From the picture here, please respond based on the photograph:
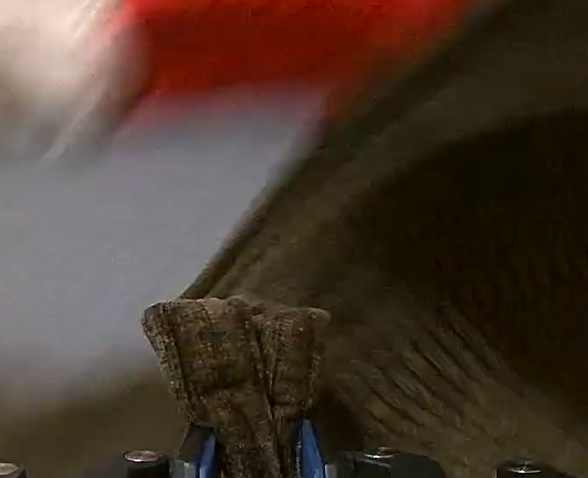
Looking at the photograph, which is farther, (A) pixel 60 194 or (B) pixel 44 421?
(A) pixel 60 194

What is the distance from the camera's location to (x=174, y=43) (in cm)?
98.8

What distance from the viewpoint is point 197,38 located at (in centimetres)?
96.5

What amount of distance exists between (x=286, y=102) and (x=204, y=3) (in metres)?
0.192

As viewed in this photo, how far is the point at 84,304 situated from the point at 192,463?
0.516 meters

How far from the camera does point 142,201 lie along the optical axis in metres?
0.764

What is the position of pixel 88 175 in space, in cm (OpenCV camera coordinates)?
(-28.3, -9.0, 88.3)

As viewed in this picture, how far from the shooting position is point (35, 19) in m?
1.078

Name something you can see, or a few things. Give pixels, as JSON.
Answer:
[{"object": "pants", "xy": [239, 358]}, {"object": "leg", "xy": [574, 243]}]

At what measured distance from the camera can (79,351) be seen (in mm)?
523

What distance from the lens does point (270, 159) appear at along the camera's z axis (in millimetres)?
798

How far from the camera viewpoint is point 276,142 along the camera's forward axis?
2.763 feet

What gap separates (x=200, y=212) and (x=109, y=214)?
12.7 cm

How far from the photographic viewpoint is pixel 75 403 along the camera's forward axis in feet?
1.347

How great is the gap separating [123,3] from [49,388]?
27.71 inches

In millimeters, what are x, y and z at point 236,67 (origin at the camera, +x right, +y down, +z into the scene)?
(-86, -260, 978)
